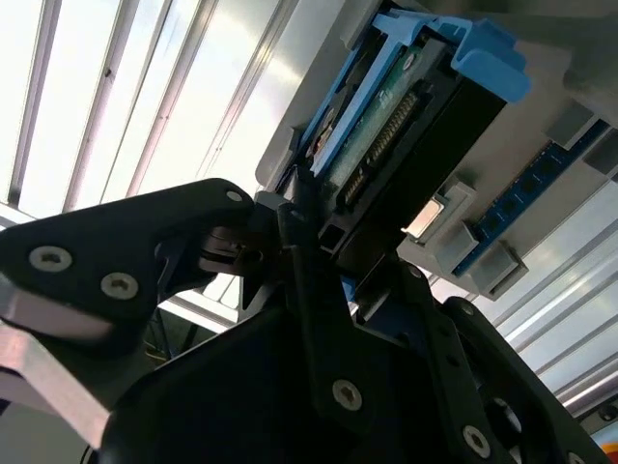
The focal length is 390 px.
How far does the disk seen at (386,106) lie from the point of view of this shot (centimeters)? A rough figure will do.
12 cm.
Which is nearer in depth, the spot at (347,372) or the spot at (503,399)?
The spot at (347,372).
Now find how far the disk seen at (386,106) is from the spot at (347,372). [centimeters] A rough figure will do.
8 cm.
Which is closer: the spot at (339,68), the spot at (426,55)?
The spot at (426,55).
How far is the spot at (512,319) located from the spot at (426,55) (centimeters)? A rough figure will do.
30 cm.
